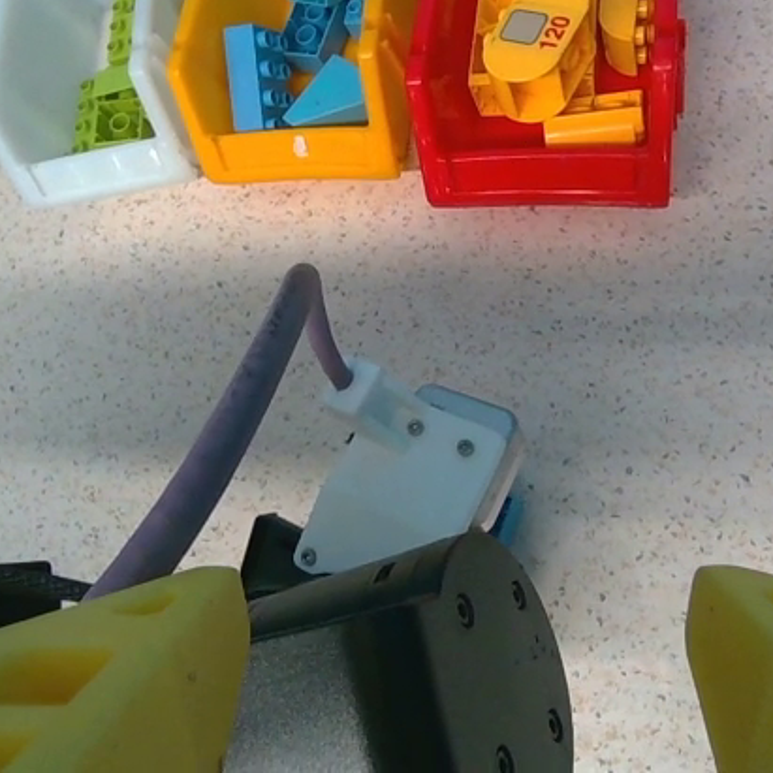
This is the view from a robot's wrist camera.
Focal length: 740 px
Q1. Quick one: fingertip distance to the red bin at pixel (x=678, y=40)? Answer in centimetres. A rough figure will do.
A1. Estimated at 29 centimetres.

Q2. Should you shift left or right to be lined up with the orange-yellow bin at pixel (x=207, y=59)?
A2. Left, I think.

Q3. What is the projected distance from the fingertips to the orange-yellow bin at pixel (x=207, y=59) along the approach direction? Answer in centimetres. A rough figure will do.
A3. Approx. 36 centimetres.

